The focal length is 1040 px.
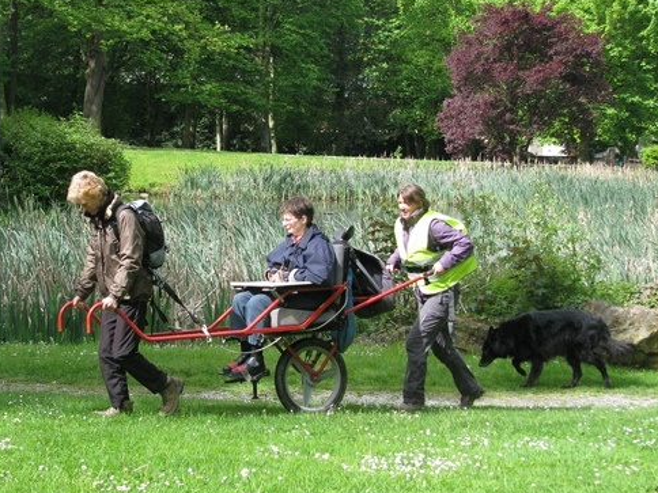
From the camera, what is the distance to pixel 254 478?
5.43 metres

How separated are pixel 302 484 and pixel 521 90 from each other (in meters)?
30.6

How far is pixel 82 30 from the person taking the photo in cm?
4000

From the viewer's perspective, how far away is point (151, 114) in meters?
52.4

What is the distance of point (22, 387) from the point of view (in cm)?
938

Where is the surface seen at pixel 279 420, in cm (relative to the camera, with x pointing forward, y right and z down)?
(739, -35, 123)

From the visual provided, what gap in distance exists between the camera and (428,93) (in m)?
55.1

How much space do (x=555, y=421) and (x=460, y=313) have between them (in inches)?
201

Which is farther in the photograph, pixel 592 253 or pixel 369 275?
pixel 592 253

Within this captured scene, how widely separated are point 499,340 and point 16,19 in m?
38.9

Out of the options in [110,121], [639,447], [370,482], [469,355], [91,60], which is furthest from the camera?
[110,121]

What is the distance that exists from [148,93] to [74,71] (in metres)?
4.12

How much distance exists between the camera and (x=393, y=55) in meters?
56.4

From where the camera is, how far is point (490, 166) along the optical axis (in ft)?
102

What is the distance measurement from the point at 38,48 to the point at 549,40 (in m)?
24.1

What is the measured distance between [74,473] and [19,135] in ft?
65.2

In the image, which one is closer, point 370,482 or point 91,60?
point 370,482

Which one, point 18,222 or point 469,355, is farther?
point 18,222

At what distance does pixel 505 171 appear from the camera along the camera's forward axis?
1055 inches

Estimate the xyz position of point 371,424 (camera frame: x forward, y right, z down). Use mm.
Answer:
(7268, 296, 1235)

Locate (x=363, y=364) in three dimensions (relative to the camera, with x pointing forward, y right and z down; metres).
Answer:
(10.76, 0.36, 1.22)

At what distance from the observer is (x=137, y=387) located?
9655 millimetres

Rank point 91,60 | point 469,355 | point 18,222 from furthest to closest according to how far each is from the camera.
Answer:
point 91,60, point 18,222, point 469,355
